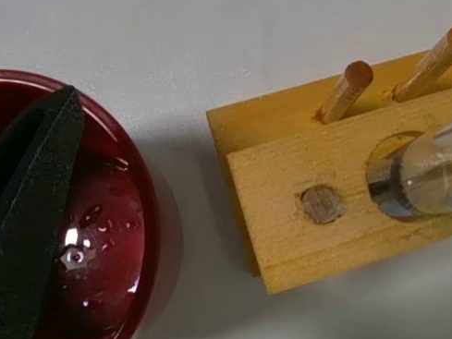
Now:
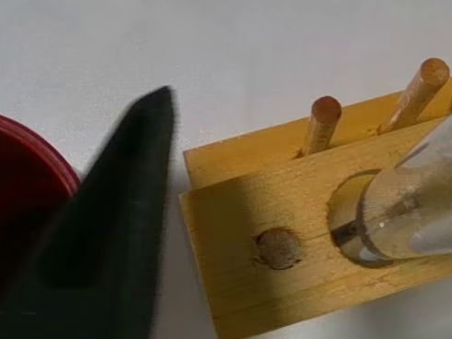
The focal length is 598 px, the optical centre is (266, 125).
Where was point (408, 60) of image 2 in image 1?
[418, 25]
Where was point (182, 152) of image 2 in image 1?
[204, 112]
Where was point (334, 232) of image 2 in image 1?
[371, 189]
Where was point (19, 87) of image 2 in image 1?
[38, 49]
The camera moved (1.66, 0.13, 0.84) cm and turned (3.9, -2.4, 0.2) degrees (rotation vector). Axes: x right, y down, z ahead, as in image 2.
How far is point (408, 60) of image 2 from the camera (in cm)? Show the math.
Match in image 1: (418, 25)
Lens distortion: small
Corrected for the turn = (418, 25) rotated by (-3.9, 2.4, -0.2) degrees = (443, 65)
Disparity in x = 443 - 408 = 35 px
Pixels from centre = 443 - 266 = 177 px
Depth = (focal length * move right - pixels from centre * move ahead) / disparity = (598 * 1.66 - 177 * 0.84) / 35 = (992.68 - 148.68) / 35 = 844 / 35 = 24.1 cm
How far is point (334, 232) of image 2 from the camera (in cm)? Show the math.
Match in image 1: (371, 189)
Lens distortion: small
Corrected for the turn = (371, 189) rotated by (-3.9, 2.4, -0.2) degrees = (398, 231)
Disparity in x = 398 - 334 = 64 px
Pixels from centre = 398 - 266 = 132 px
Depth = (focal length * move right - pixels from centre * move ahead) / disparity = (598 * 1.66 - 132 * 0.84) / 64 = (992.68 - 110.88) / 64 = 881.8 / 64 = 13.8 cm
